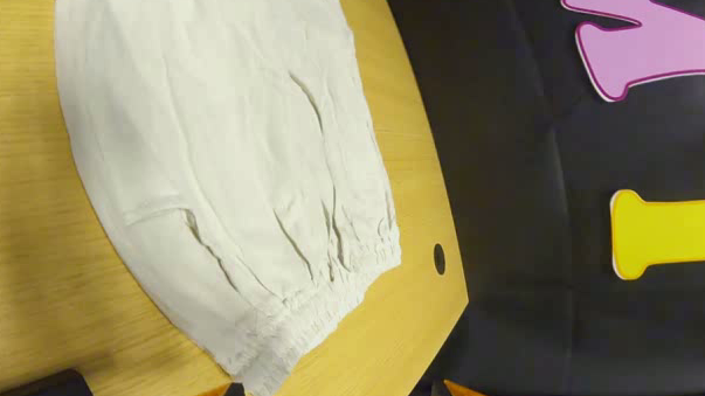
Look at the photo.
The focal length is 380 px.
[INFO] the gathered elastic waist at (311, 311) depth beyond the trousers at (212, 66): 0.043m
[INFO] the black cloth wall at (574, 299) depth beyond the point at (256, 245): 0.329m
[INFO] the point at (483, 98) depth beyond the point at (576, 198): 0.086m
